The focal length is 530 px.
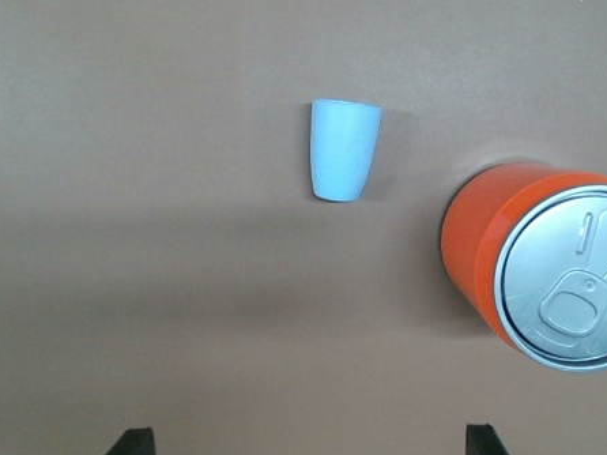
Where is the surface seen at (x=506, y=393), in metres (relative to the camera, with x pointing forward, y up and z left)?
(0.659, -0.215, -0.265)

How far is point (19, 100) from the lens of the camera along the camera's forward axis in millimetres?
645

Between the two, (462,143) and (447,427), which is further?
(447,427)

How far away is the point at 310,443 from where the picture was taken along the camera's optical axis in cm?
69.2

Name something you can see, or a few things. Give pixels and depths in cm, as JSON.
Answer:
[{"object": "can", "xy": [561, 267], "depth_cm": 43.0}]

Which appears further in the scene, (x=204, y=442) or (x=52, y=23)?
(x=204, y=442)

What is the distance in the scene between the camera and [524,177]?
485 millimetres

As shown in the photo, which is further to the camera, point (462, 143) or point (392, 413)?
point (392, 413)

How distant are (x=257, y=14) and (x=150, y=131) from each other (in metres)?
0.184

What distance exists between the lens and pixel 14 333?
0.698 m

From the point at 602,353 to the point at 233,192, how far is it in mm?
431

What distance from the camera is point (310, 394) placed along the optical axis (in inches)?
26.80

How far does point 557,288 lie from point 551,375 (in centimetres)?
27.7

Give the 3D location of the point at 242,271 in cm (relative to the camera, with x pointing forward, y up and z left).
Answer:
(66.0, -5.5, 7.4)

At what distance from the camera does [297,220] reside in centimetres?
64.5

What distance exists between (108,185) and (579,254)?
1.722 feet

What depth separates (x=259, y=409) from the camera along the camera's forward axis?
0.690m

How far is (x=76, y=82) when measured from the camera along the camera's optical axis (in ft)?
2.089
